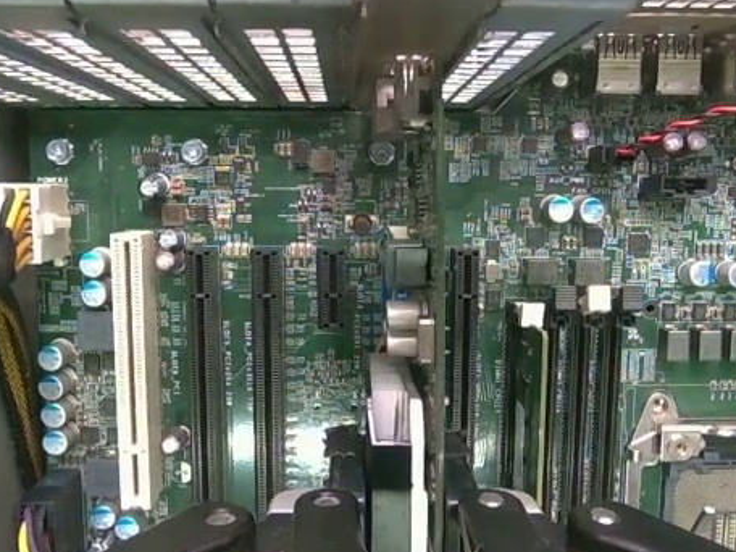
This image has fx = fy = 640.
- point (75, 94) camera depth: 17 centimeters.
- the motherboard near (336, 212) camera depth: 20 centimeters.
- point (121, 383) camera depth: 19 centimeters.
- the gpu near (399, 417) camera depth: 13 centimeters.
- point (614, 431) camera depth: 21 centimeters.
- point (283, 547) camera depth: 10 centimeters.
